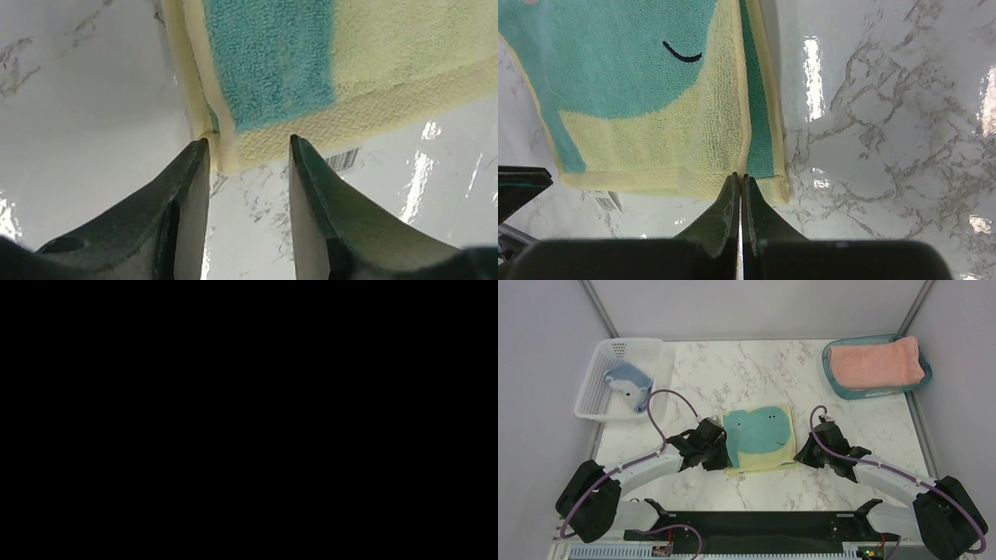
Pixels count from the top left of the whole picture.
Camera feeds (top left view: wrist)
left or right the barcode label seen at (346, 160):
Right.
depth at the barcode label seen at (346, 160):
0.205 m.
